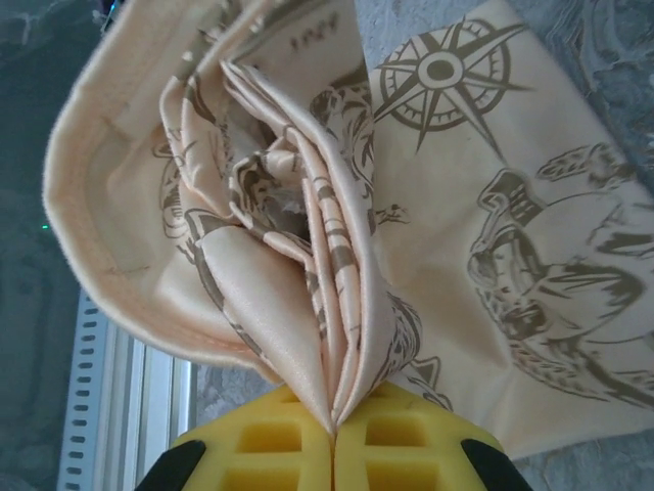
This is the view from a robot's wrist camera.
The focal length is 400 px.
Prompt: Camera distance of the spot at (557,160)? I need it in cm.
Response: 19.5 cm

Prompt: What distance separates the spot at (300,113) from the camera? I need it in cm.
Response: 8.3 cm

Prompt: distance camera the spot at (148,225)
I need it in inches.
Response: 4.3 in

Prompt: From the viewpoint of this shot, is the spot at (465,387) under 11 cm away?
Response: No

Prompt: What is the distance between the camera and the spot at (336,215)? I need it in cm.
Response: 7.6 cm

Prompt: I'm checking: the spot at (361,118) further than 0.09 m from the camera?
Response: Yes

